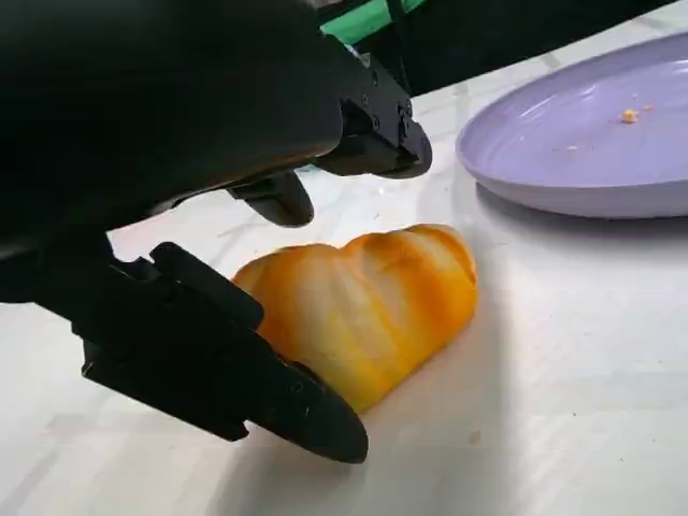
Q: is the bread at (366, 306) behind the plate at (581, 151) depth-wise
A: no
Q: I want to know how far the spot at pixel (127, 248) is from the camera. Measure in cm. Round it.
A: 43 cm
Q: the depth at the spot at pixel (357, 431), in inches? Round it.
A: 4 in
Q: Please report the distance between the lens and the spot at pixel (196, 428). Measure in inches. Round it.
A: 7 in
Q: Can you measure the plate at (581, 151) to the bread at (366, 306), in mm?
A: 177 mm
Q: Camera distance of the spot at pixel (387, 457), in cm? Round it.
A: 13 cm
